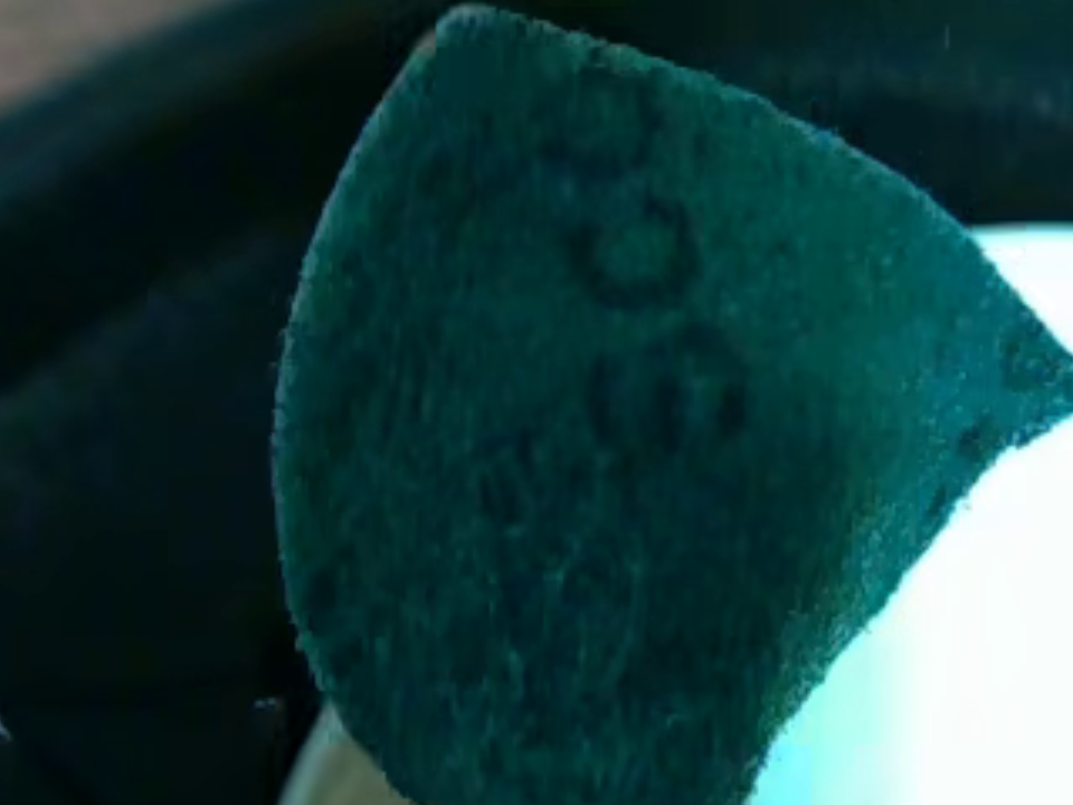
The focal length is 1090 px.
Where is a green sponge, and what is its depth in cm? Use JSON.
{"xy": [668, 373], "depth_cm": 7.3}
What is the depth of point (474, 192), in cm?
7.5
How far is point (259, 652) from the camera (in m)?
0.122
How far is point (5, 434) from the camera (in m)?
0.118
